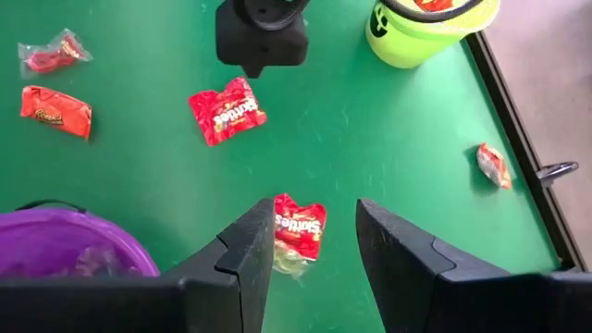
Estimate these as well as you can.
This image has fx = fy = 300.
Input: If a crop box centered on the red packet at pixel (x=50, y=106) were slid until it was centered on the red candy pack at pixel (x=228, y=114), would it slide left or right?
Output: Right.
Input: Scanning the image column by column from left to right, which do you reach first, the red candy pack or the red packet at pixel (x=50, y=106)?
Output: The red packet.
